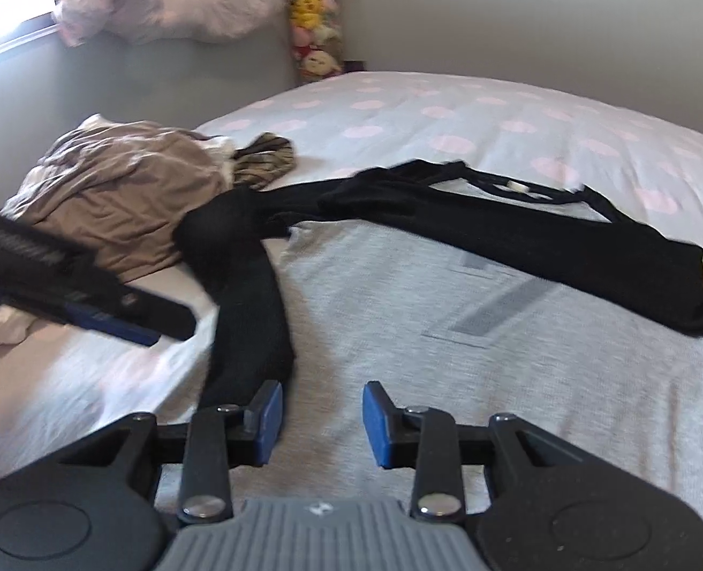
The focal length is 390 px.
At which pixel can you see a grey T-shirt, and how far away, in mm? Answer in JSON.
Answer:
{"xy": [517, 389], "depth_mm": 220}

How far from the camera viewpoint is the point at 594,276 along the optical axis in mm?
288

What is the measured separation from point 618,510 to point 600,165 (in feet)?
1.927

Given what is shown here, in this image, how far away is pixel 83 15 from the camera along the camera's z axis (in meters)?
0.807

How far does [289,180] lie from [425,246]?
21.1 cm

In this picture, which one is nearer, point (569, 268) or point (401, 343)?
point (401, 343)

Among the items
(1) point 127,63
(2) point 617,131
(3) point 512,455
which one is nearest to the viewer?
(3) point 512,455

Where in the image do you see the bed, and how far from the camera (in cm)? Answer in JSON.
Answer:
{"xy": [437, 111], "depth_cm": 68.5}

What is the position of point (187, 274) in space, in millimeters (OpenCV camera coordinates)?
(-149, -11, 346)

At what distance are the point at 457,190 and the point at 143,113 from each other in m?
1.471

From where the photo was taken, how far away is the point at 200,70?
151.4 cm

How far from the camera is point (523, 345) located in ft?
0.806

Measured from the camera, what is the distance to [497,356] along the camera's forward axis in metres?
0.241

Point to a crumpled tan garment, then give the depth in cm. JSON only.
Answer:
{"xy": [115, 202], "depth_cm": 35.2}

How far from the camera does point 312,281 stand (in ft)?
1.030

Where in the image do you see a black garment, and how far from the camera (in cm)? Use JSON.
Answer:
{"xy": [517, 234], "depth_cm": 33.7}

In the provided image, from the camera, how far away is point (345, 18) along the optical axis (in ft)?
6.070

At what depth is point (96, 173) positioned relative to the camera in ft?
1.137

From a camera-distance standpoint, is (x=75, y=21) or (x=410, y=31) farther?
(x=410, y=31)

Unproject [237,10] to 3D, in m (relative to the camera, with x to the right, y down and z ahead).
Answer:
(-0.471, -1.207, 1.403)

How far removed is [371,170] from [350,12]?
1.932m
